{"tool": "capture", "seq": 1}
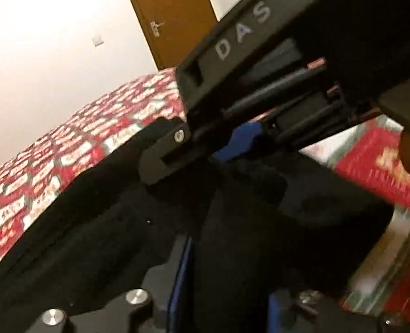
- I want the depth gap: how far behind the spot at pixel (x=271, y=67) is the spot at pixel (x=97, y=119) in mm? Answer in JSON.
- {"value_mm": 824}
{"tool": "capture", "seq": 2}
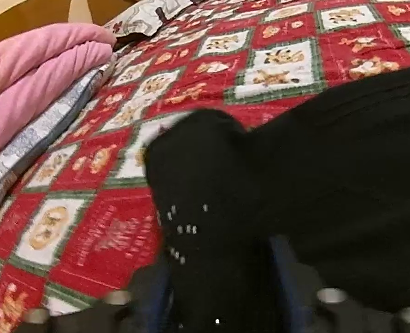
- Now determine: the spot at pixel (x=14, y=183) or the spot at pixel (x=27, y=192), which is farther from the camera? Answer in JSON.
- {"value": "spot at pixel (x=14, y=183)"}
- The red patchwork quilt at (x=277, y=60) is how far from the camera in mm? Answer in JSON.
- {"value_mm": 296}
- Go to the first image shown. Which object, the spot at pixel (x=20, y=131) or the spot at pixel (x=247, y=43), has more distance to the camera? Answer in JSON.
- {"value": "spot at pixel (x=20, y=131)"}
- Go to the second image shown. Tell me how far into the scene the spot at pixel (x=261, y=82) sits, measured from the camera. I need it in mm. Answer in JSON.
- {"value_mm": 268}
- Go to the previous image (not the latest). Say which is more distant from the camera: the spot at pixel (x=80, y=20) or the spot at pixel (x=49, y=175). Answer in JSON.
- {"value": "spot at pixel (x=80, y=20)"}
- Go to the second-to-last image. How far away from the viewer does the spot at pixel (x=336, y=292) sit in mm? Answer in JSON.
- {"value_mm": 147}
